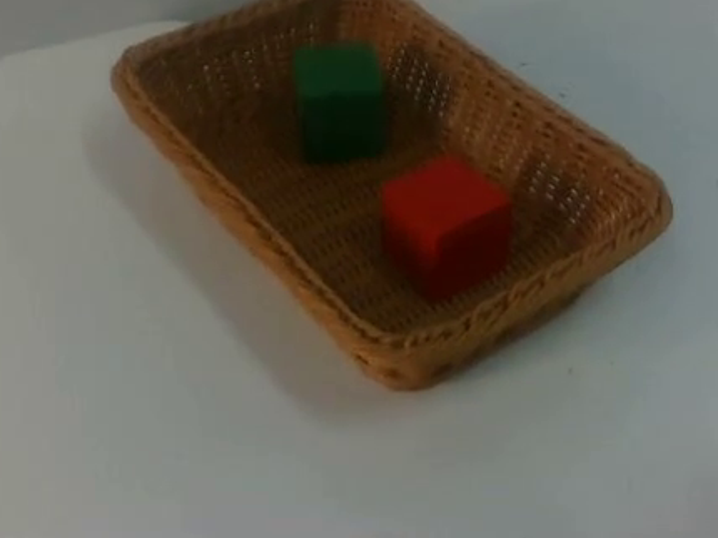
Prompt: If a gripper carried one of them right in front of its camera, which would leave more of the scene visible, the green cube at column 336, row 76 or the basket at column 206, row 87?
Response: The green cube.

Prompt: If the red cube at column 446, row 218 tows the green cube at column 336, row 76 behind it, which way is the pair heading in the image, right or left?
Response: Right.

Prompt: Pushing the green cube at column 336, row 76 in a straight line until it touches the red cube at column 446, row 218: which way does the green cube at column 336, row 76 travel in the camera's view, left or right?
Response: Right.

Prompt: At the same range, which of the red cube at column 446, row 218 or the basket at column 206, row 87 would return more points to a depth camera?
Response: The basket.

